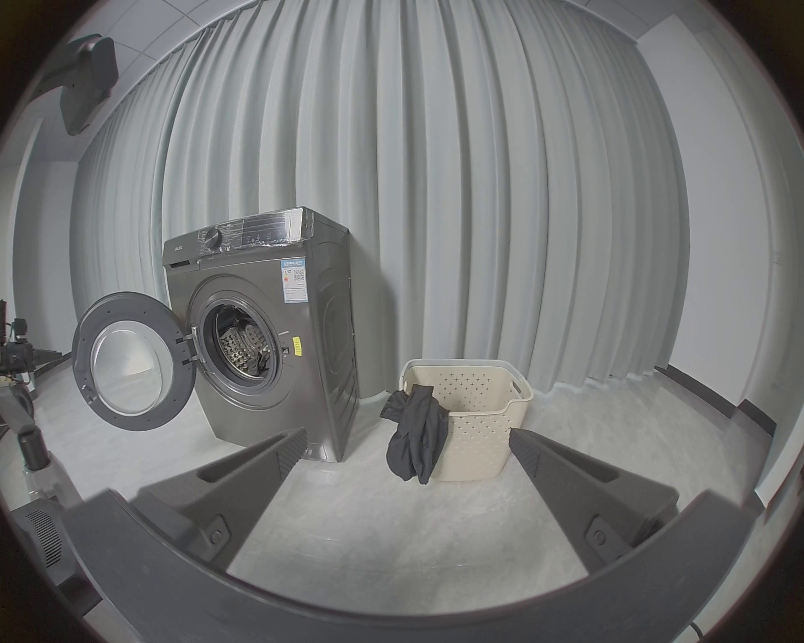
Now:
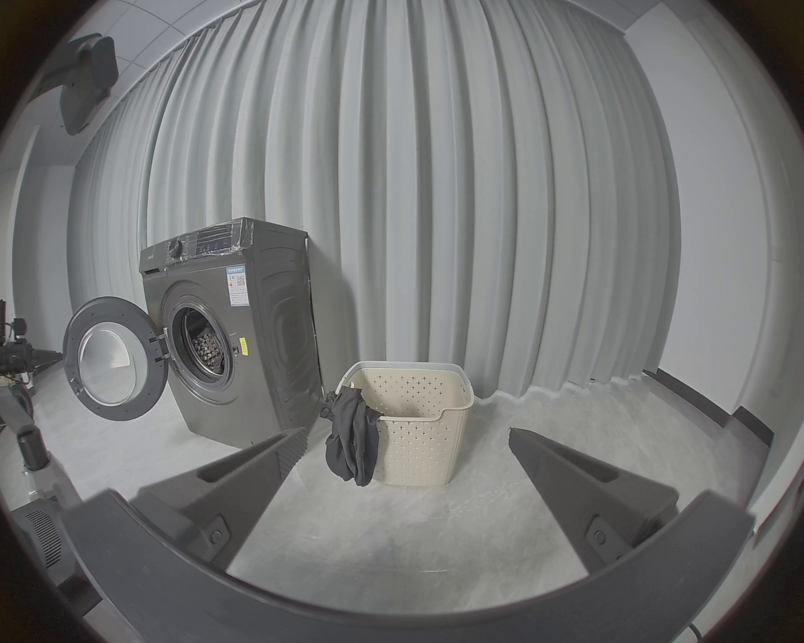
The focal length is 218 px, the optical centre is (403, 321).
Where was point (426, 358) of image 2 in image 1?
[465, 356]
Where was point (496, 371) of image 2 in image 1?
[527, 367]
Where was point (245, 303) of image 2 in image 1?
[303, 299]
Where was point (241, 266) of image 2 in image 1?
[300, 259]
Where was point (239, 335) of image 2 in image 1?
[292, 334]
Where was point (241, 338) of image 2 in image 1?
[295, 337]
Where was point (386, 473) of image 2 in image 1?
[442, 470]
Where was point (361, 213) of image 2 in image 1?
[405, 211]
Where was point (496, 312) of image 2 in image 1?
[530, 311]
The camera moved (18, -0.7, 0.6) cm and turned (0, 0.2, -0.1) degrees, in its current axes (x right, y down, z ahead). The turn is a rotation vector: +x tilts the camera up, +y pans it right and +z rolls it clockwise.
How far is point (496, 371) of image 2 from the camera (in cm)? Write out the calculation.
In image 1: (527, 367)
Lens distortion: too large to triangulate
Depth by eye ≈ 104.3 cm
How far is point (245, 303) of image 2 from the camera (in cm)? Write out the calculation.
In image 1: (303, 299)
Lens distortion: too large to triangulate
Depth by eye ≈ 52.4 cm
